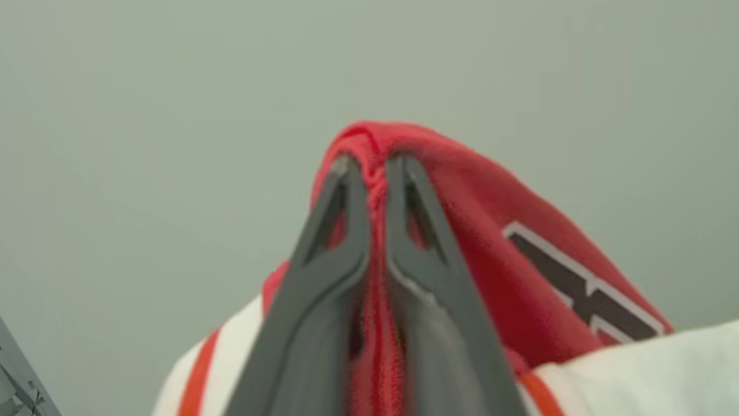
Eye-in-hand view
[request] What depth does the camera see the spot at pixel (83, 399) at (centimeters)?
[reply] 83.3 cm
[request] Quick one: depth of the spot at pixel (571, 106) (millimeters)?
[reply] 595 mm
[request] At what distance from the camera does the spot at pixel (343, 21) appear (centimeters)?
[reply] 59.9 cm
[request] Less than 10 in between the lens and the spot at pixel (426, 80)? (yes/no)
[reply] no
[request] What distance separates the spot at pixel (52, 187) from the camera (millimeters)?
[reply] 723 mm
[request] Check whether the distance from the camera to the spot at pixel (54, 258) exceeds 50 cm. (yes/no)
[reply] yes
